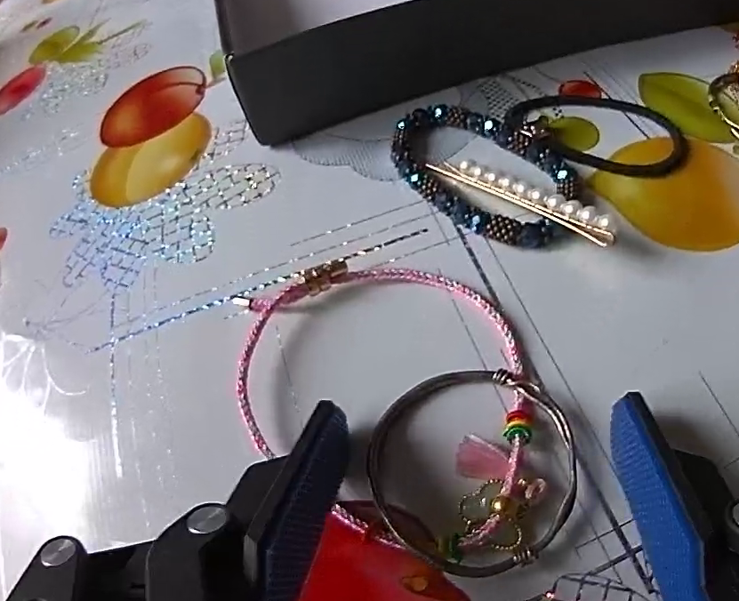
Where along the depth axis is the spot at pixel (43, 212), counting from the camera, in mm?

208 mm

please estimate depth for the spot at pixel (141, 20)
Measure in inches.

11.9 in

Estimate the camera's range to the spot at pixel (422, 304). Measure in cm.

14.8 cm

